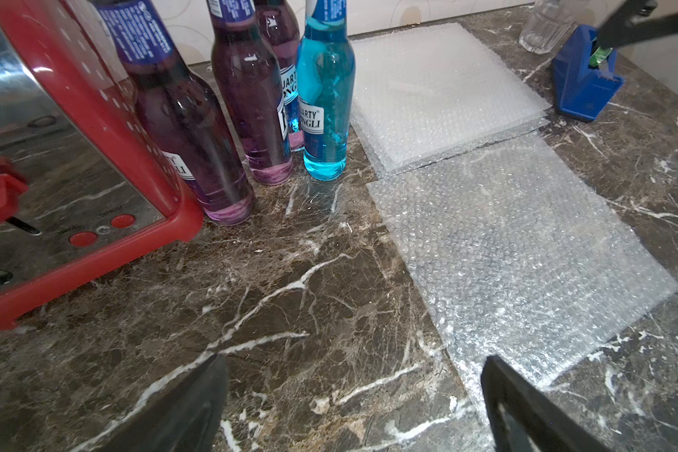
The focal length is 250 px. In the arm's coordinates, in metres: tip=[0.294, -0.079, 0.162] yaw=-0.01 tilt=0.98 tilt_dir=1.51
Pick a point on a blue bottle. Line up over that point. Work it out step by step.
Blue bottle: pixel (326, 96)
Where the gripper would land: (340, 373)
Error right in the image ≈ -0.022 m
Error up in the image ≈ 0.200 m
Image right, in the arm's axes = (cos(yaw), sin(yaw)) = (cos(-0.01), sin(-0.01)) = (1.000, -0.010)
Image up, in the arm's axes = (-sin(yaw), cos(yaw)) = (0.010, 1.000)
Move = error right × image right + error up × image up = -0.022 × (1.000, -0.010) + 0.200 × (0.010, 1.000) = (-0.020, 0.200) m
New position = tip + move = (0.294, -0.079) + (-0.020, 0.200) = (0.274, 0.121) m
Distance to move = √((-0.020)² + 0.200²) = 0.201 m
Already lined up (within 0.02 m)? 0.201 ≥ 0.02, so no
